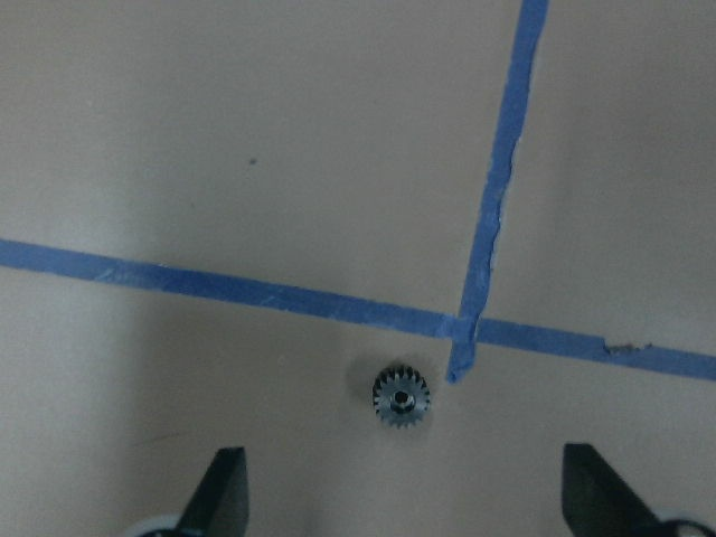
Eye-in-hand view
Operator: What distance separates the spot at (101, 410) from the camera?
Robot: The spot at (101, 410) sits about 0.203 meters away.
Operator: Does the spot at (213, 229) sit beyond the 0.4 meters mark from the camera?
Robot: No.
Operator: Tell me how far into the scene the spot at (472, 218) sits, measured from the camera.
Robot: I'd say 0.198 meters.
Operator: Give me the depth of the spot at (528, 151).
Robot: About 0.196 meters.
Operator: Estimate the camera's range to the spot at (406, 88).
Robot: About 0.192 meters from the camera.
